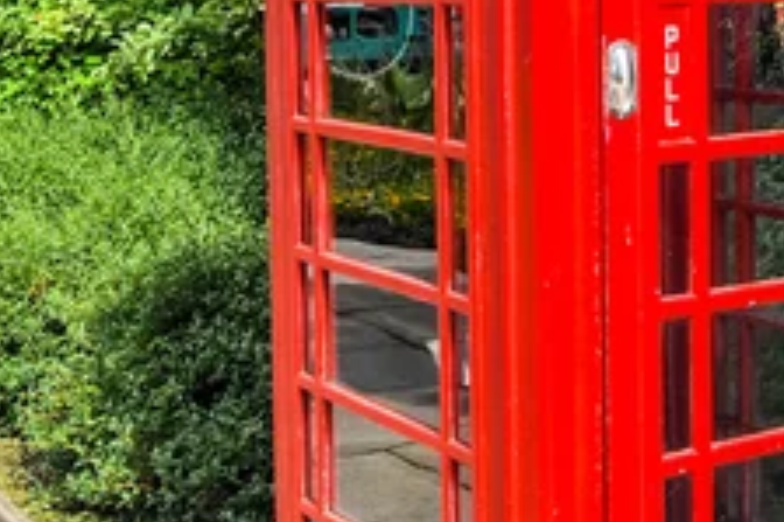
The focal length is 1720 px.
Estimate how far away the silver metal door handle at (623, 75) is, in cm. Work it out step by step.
Opposite edges: (620, 39), (620, 120)
Actual size ~ 12.4 cm
Size in the image = 120 - 39 = 81 px
Distance = focal length * actual size / size in the image = 1720 * 12.4 / 81 = 263.3 cm
